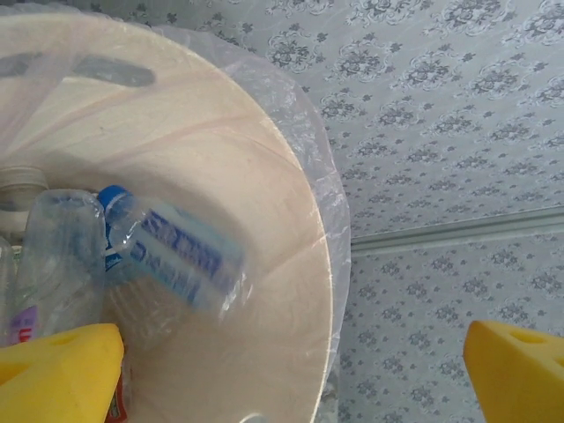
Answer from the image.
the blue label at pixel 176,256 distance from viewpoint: 276mm
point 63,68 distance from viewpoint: 177mm
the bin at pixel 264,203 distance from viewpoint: 290mm
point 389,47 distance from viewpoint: 403mm
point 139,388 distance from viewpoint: 309mm
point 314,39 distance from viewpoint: 403mm
